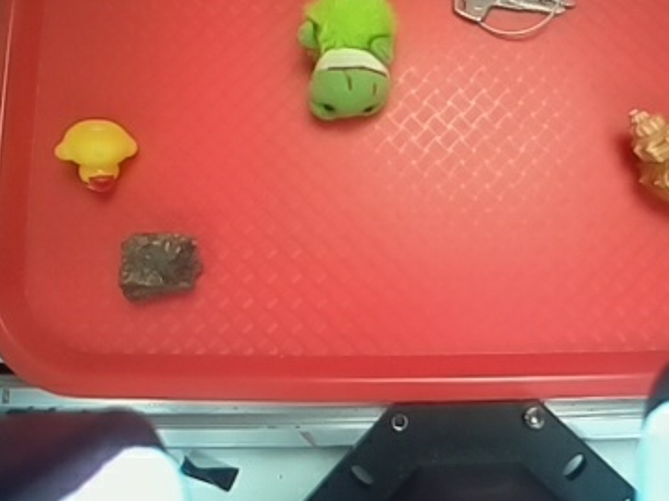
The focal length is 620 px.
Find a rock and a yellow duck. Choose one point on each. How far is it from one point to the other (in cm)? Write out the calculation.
Rock: at (159, 267), depth ≈ 26.1 cm
Yellow duck: at (95, 151), depth ≈ 26.8 cm
Offset in the image plane ≈ 5.9 cm
Depth offset = 26.8 - 26.1 = 0.7 cm
Total distance = √(offset in the image plane² + depth offset²) = √(5.9² + 0.7²) = 5.9 cm
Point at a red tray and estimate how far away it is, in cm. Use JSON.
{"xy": [412, 339], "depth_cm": 28.0}
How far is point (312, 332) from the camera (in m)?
0.280
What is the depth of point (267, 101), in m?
0.292
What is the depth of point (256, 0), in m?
0.298
